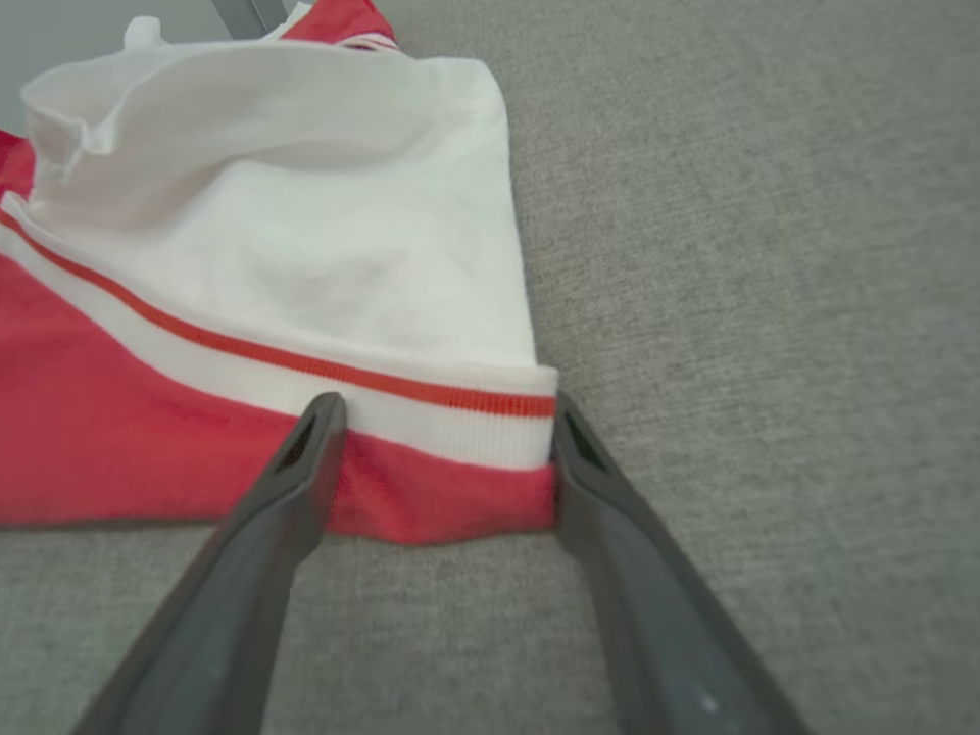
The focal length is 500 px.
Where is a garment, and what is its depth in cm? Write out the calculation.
Location: (245, 256)
Opposite edges: (161, 42), (161, 517)
Span in pixels = 517 - 42 = 475 px
True span ≈ 10.7 cm
Depth = focal length × true span / span in pixels = 500 × 10.7 / 475 = 11.3 cm
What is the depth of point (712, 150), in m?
0.12
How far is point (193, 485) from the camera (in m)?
0.11
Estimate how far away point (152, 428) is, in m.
0.12
